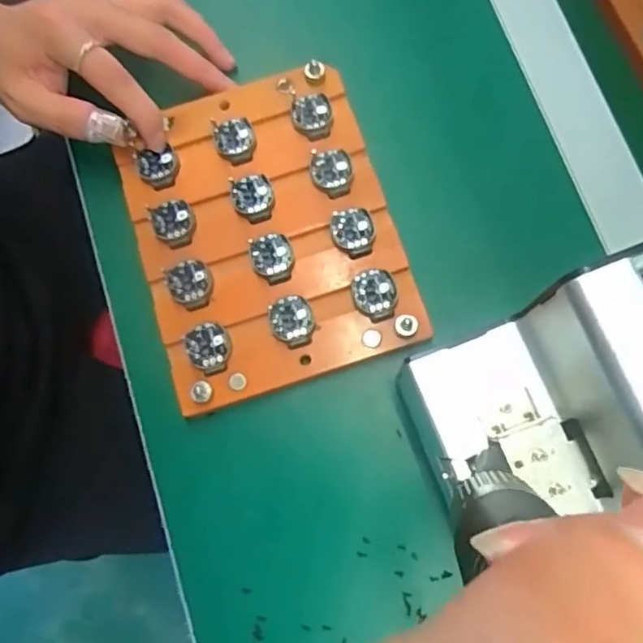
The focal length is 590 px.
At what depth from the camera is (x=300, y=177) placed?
0.361m

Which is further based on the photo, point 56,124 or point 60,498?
point 60,498

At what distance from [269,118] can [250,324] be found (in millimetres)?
131

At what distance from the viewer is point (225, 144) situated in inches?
14.32

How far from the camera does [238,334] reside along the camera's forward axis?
0.344 m

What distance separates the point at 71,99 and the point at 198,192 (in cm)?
8.8

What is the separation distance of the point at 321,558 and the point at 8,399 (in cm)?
29.3

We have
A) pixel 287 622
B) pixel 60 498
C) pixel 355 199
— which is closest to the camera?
pixel 287 622

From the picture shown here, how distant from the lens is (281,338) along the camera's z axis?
0.339 meters

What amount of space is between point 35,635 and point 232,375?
0.965 meters

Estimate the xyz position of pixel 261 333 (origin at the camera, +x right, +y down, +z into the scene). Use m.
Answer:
(-0.034, 0.007, 0.342)

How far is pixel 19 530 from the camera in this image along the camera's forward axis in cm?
44.8

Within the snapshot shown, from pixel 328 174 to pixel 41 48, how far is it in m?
0.177

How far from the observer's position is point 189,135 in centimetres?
36.8

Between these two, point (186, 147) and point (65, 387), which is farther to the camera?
point (65, 387)

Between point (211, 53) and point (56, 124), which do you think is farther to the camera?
point (211, 53)

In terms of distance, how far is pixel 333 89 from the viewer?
370mm

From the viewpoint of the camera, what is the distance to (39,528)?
0.452 meters

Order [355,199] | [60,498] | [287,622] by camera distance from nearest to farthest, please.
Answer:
1. [287,622]
2. [355,199]
3. [60,498]

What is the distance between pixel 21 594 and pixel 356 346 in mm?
1009

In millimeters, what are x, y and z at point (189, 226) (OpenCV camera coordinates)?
(-79, -57, 356)

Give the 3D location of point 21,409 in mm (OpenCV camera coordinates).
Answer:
(-239, 70, 473)

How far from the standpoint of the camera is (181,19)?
37.7 cm
